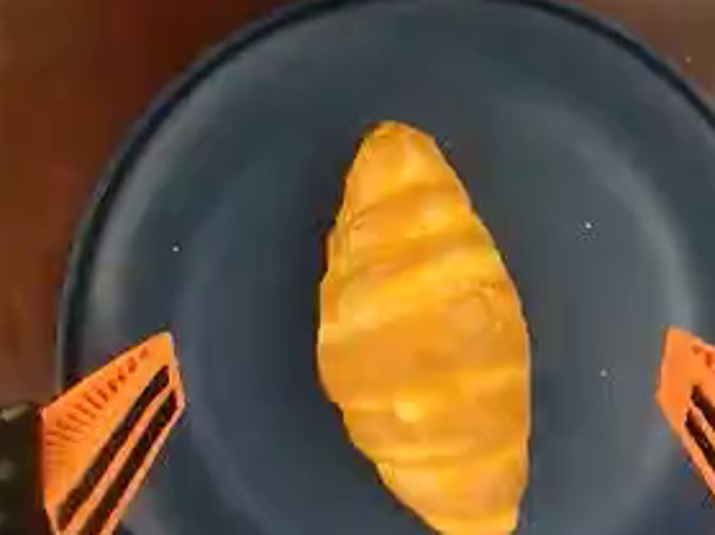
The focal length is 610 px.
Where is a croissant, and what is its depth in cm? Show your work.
Position in the image: (426, 341)
Edge pixels: (422, 131), (422, 520)
Size in the image = 520 − 131 = 389 px
Actual size ≈ 12.5 cm
Depth = focal length × actual size ÷ size in the image = 610 × 12.5 ÷ 389 = 19.6 cm
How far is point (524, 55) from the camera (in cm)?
22.5
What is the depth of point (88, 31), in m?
0.227
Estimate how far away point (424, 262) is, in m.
0.185
